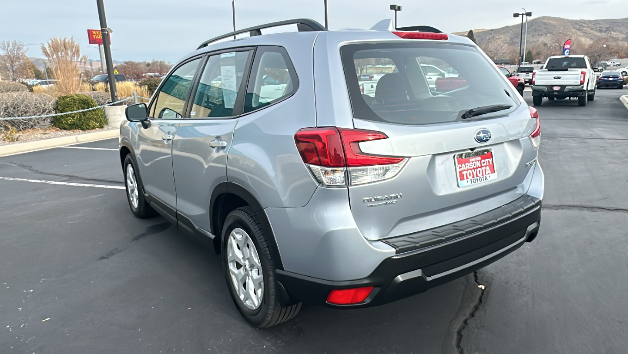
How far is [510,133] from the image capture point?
2.86 m

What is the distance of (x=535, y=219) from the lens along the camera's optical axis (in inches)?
119

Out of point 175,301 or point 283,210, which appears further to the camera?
point 175,301

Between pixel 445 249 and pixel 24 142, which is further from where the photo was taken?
pixel 24 142

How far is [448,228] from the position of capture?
2.57 metres

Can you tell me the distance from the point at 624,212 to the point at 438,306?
9.96 feet

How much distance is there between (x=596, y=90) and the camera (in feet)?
98.2

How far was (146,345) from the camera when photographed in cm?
292

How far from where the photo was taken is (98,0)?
1429 centimetres

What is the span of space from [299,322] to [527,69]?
38985mm

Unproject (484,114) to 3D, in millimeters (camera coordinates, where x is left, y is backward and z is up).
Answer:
(-1020, -2802, 372)

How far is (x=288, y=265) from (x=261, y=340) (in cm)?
64

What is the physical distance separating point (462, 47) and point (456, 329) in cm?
182

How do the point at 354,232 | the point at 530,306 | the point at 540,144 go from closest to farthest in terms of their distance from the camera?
the point at 354,232, the point at 530,306, the point at 540,144

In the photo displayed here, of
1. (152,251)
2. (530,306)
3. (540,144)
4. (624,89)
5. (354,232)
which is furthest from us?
(624,89)

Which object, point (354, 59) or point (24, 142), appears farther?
point (24, 142)

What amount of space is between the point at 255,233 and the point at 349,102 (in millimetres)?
925

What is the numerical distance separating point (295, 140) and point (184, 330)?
1.50 metres

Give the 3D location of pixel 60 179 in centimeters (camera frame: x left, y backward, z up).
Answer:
(410, -787, -4)

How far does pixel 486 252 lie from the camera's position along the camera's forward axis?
2704 mm

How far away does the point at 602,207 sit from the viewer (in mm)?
5123

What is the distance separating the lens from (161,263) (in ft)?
13.6

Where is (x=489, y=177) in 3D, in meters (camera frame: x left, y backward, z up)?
(-1.04, -2.78, 0.00)
